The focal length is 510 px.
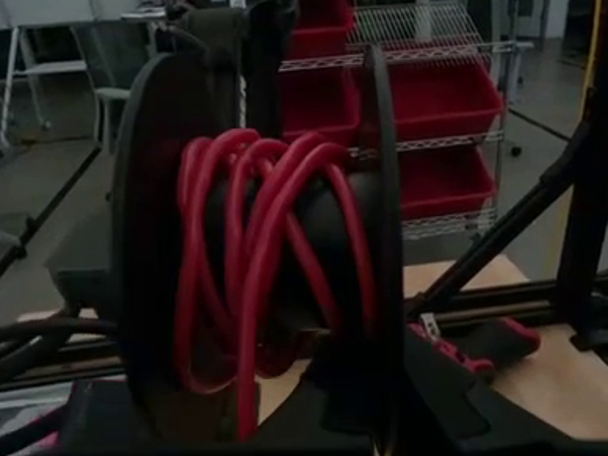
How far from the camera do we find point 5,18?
437.9 cm

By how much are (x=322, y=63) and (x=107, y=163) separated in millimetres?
2692

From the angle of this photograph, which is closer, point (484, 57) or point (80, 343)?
point (80, 343)

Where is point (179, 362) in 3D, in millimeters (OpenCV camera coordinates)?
(-25, 27, 101)

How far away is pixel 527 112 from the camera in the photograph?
4101 mm

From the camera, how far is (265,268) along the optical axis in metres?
0.096

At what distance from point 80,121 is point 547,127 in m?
4.001

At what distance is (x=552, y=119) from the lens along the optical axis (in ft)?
12.635

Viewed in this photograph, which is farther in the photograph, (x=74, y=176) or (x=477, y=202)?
(x=74, y=176)

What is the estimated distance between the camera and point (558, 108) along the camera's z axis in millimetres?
4134

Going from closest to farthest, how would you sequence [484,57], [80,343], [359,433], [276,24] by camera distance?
[359,433], [276,24], [80,343], [484,57]

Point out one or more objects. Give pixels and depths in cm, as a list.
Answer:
- black spool (350, 221): 9.7 cm

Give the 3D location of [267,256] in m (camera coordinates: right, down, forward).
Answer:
(-0.007, 0.005, 0.096)

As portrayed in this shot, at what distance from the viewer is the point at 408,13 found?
2.051 m

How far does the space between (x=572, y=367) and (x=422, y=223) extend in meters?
1.509

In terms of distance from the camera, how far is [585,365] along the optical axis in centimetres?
55.8

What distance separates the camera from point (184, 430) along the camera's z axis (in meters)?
0.106

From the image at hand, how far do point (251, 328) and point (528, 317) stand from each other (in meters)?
0.619
